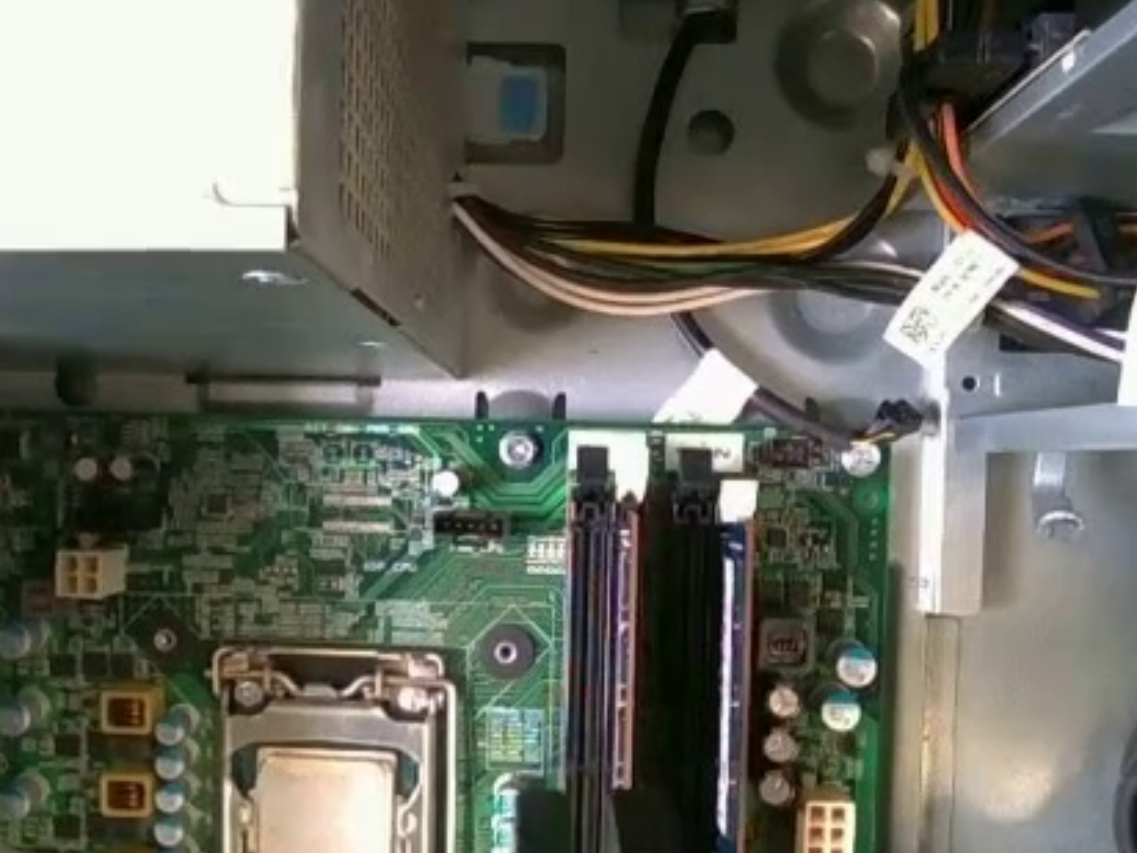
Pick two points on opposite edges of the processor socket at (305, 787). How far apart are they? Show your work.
Actual span ≈ 5.0 cm
Opposite edges: (221, 791), (452, 781)
Span in the image = √((452 - 221)² + (791 - 781)²) = 231 px
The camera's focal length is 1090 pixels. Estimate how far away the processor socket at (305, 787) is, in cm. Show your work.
Distance from the camera = focal length × actual span / span in the image = 1090 × 5.0 / 231 = 23.6 cm
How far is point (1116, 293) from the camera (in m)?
0.206
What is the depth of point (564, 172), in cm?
24.0
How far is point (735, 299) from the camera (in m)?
0.239
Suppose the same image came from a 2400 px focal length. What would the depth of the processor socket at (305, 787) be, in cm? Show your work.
Distance from the camera = focal length × actual span / span in the image = 2400 × 5.0 / 231 = 51.9 cm
